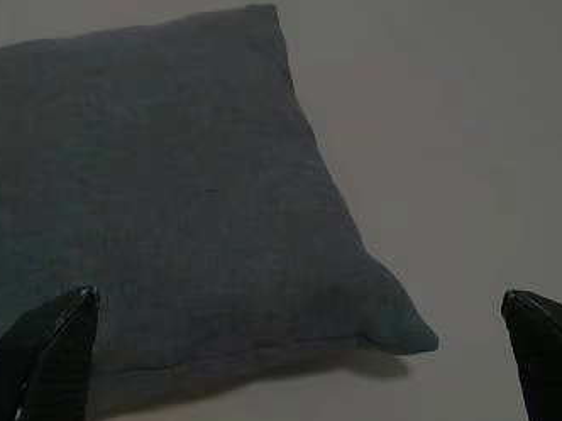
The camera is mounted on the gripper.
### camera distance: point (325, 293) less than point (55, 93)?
yes

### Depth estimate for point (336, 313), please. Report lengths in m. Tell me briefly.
Relative to the camera, point (336, 313) sits at a depth of 0.313 m.

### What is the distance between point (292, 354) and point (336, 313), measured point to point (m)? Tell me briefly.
Point (292, 354) and point (336, 313) sit about 0.029 m from each other.

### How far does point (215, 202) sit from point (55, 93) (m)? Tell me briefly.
The actual distance between point (55, 93) and point (215, 202) is close to 0.119 m.

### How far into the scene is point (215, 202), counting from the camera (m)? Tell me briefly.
The distance between the lens and point (215, 202) is 0.330 m.

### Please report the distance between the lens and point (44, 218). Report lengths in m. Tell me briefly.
The camera is separated from point (44, 218) by 0.324 m.

